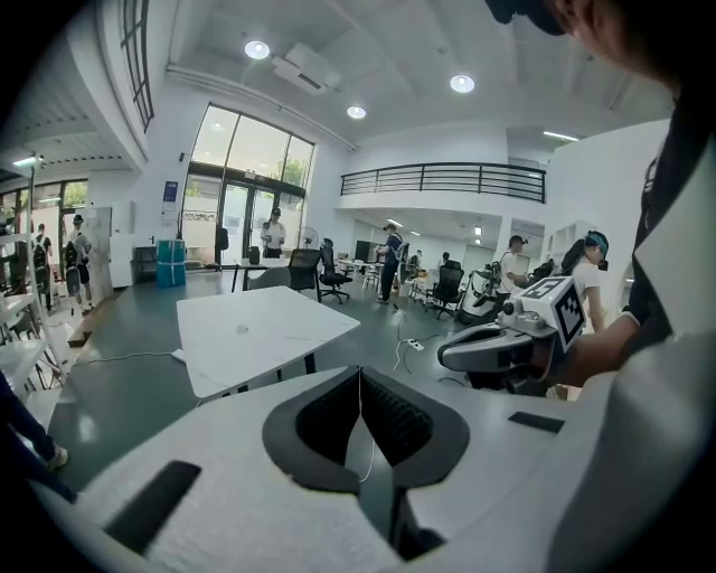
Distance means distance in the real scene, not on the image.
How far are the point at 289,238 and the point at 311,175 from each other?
7.296 ft

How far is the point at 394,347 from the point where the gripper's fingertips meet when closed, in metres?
2.01

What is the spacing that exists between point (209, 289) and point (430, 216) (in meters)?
5.76

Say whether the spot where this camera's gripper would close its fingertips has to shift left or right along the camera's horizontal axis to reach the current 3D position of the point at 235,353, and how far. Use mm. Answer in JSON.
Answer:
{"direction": "left", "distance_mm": 403}

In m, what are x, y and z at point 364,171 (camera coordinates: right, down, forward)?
(0.215, -3.818, 5.141)

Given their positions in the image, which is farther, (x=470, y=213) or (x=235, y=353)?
(x=470, y=213)

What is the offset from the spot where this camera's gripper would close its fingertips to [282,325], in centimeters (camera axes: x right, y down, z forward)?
(-33.4, 12.4, 57.9)

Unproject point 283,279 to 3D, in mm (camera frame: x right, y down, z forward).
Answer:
(-808, -54, 1761)

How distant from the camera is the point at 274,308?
2.732ft

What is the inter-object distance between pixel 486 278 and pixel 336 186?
5560 millimetres

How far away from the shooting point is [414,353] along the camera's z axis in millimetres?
1857

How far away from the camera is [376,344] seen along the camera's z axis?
197.6 centimetres

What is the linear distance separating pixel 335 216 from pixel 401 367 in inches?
225.51

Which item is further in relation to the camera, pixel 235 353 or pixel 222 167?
pixel 222 167

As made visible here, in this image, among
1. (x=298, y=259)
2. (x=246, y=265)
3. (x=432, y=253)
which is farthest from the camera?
(x=432, y=253)

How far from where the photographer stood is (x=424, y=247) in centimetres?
699.1

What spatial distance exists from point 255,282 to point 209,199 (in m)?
3.69

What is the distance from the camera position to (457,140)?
3315 mm

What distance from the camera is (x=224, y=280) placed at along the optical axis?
3261 millimetres

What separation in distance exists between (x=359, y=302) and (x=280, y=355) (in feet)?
9.59

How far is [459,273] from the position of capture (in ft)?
10.58

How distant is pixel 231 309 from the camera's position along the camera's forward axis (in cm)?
72.0

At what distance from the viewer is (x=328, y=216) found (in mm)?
5813

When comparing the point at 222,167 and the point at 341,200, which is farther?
the point at 341,200

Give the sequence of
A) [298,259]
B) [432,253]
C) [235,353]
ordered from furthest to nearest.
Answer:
[432,253]
[298,259]
[235,353]

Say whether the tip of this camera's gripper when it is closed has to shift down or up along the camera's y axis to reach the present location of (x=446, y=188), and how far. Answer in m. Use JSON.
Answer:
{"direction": "up", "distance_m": 2.488}

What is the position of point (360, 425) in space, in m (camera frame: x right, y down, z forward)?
(0.021, 1.001, 0.992)
